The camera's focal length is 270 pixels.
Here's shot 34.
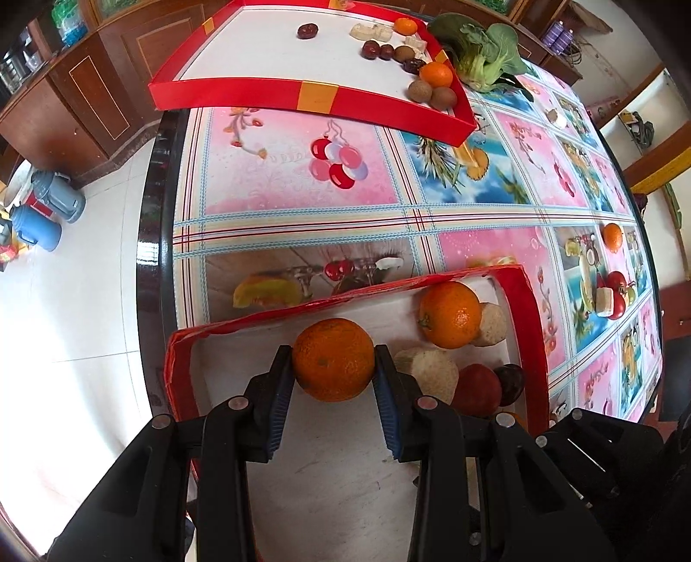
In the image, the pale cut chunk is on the right.
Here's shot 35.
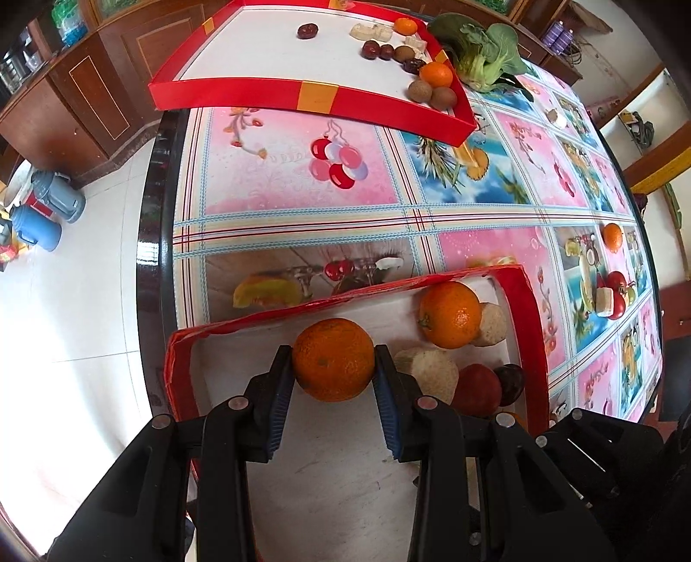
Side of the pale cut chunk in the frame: right.
